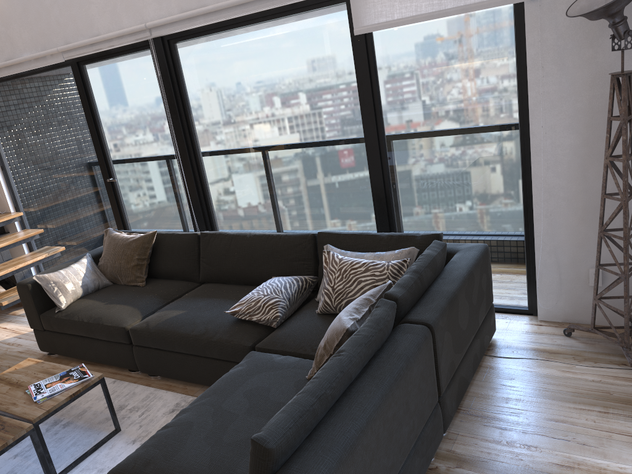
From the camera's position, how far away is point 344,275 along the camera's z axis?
2871 millimetres

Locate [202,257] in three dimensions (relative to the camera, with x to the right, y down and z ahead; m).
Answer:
(-0.80, 0.09, 3.82)

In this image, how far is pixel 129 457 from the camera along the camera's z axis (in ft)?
6.90

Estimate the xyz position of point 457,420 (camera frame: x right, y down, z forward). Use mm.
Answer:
(656, 815, 2545)

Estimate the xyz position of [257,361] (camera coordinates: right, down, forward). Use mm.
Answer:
(-279, 556, 2622)

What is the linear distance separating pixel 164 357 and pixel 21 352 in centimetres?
158

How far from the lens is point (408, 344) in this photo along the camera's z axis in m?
2.12

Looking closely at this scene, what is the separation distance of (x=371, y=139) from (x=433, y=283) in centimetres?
123

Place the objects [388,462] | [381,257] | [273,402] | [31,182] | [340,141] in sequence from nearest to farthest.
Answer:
[388,462]
[273,402]
[381,257]
[340,141]
[31,182]

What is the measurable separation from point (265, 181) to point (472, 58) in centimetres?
171

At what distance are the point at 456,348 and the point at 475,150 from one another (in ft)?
4.21

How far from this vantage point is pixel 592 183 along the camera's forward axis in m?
2.90

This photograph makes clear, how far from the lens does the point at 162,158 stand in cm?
452

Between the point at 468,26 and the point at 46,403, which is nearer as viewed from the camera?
the point at 46,403

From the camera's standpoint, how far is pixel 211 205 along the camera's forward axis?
14.5 feet

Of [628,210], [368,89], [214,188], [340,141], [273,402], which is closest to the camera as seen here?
[273,402]

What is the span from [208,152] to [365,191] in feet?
4.40

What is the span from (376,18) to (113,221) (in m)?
3.15

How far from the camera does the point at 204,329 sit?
309 centimetres

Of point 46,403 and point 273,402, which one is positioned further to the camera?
point 46,403

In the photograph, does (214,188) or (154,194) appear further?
(154,194)

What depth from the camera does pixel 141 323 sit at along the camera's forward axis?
132 inches

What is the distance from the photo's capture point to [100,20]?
4.21 meters
